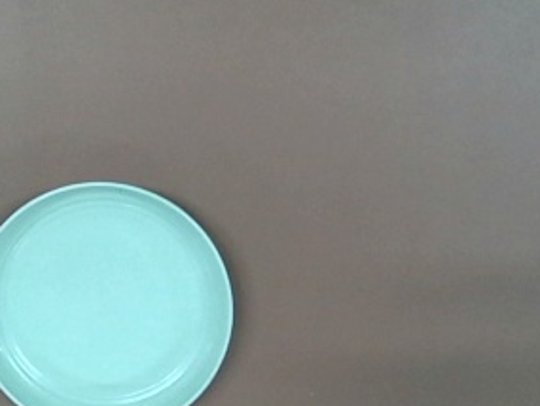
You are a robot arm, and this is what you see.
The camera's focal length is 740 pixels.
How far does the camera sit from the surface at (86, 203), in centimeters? 54.4 cm
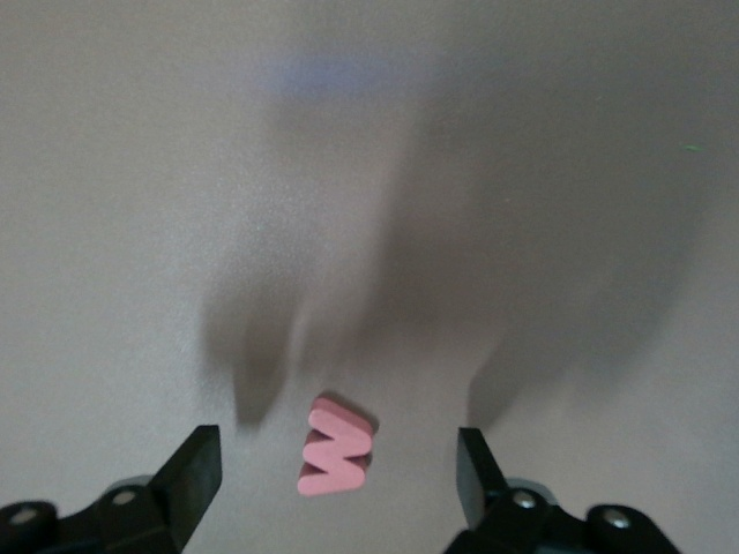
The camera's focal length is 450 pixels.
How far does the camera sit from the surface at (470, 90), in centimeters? 14.0 cm
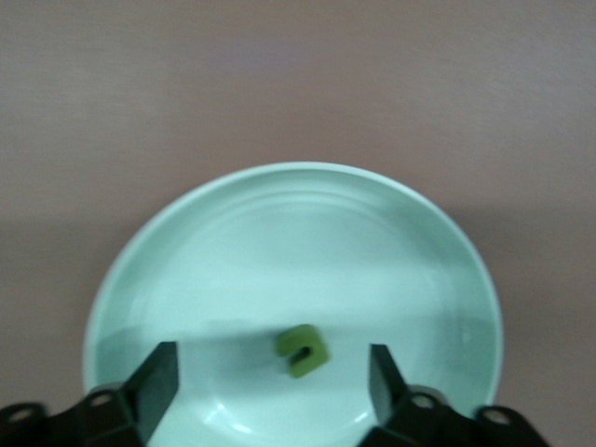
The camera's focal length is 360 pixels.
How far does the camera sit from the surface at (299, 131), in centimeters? 17.8 cm
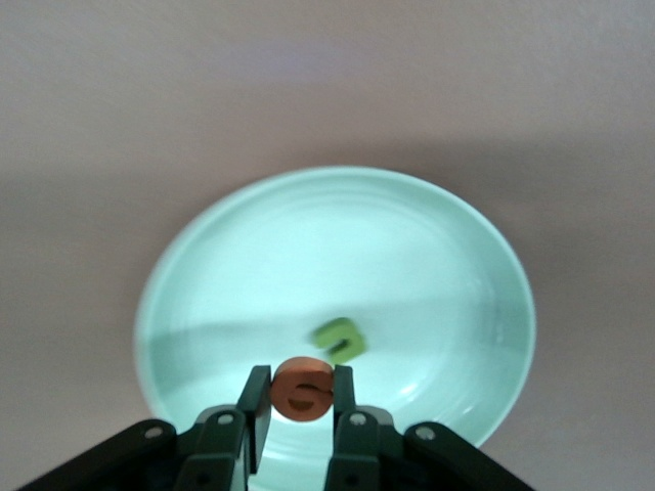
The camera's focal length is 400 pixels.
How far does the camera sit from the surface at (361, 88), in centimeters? 18.1 cm
